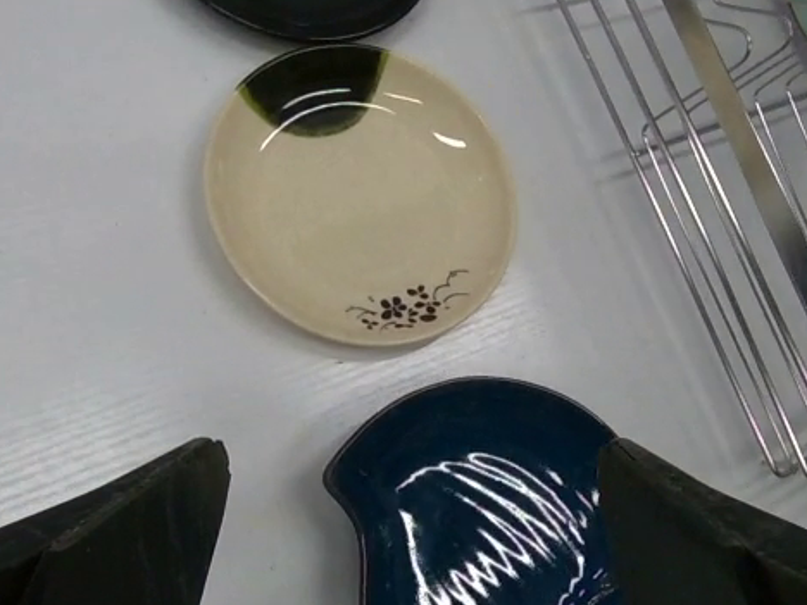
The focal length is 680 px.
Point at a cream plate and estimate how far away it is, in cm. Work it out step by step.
Position in the image: (359, 193)
Opposite edges: (243, 80), (475, 311)
Span in pixels = √((475 - 243)² + (311 - 80)²) = 327 px
Physical span ≈ 15.2 cm
Distance = focal length × physical span / span in pixels = 680 × 15.2 / 327 = 31.6 cm
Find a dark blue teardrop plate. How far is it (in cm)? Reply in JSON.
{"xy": [476, 571], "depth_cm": 30.0}
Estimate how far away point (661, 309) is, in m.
0.383
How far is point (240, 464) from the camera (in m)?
0.293
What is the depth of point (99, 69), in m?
0.301
